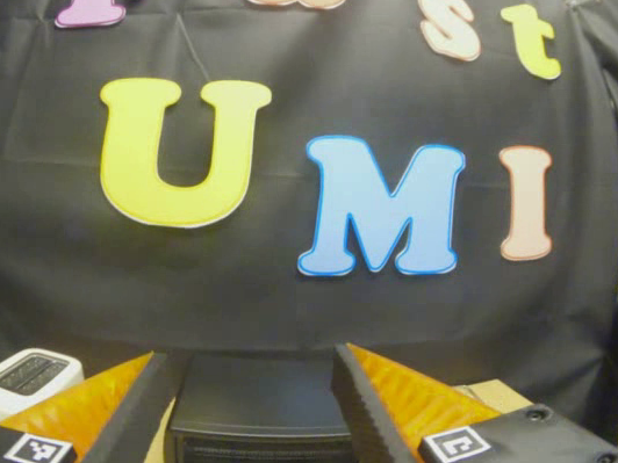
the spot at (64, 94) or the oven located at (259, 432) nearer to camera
The oven located at (259, 432)
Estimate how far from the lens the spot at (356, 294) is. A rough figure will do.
Around 0.77 m
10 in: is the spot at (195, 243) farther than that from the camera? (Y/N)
Y
